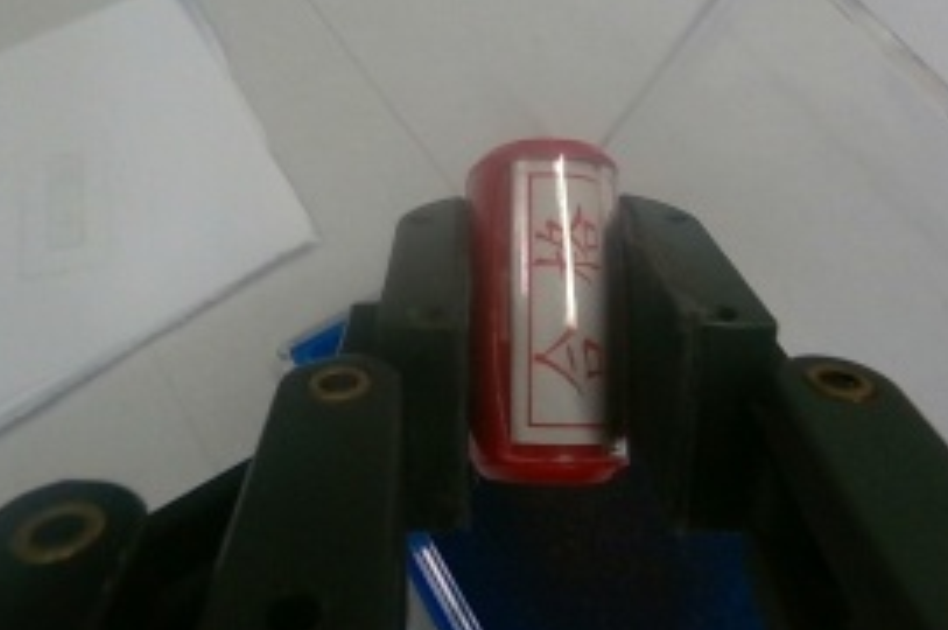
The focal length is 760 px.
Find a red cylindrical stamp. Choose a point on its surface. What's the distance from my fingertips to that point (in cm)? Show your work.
Where the fingertips would meet: pixel (534, 264), depth ≈ 11.2 cm
Red cylindrical stamp: pixel (540, 187), depth ≈ 9.5 cm
Forward = object depth - fingertip depth = 9.5 - 11.2 = -1.7 cm
Right of the fingertips ≈ -0.1 cm
Down from the fingertips ≈ -1.1 cm
Straight-line distance = √(forward² + right² + down²) = √((-1.7)² + (-0.1)² + (-1.1)²) = 2.0 cm
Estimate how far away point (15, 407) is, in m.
0.185
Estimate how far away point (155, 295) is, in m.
0.200
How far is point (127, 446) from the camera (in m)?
0.184
